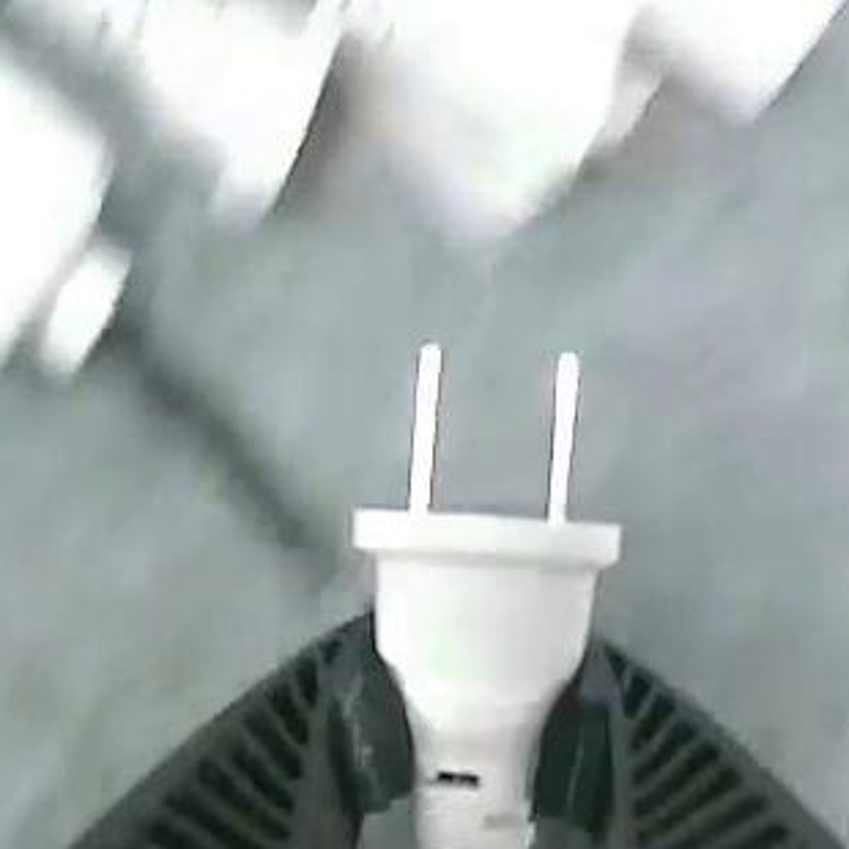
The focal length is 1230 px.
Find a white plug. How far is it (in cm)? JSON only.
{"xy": [480, 595], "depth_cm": 11.5}
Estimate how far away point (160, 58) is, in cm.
16.7
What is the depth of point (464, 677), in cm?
11.7
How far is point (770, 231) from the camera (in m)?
0.225
